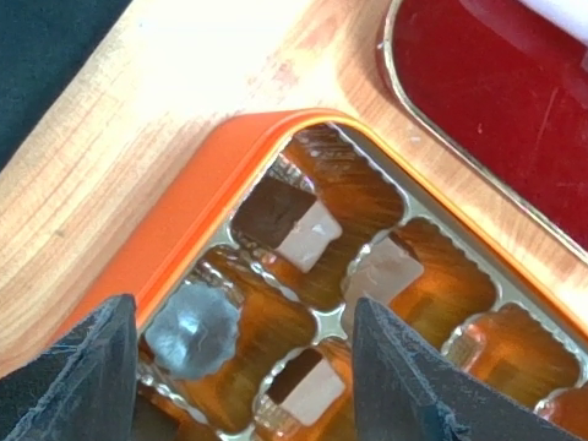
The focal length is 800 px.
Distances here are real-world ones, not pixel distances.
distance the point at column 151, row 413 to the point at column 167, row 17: 12.2 centimeters
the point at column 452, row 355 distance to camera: 26.5 centimeters
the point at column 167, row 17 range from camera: 25.1 centimeters
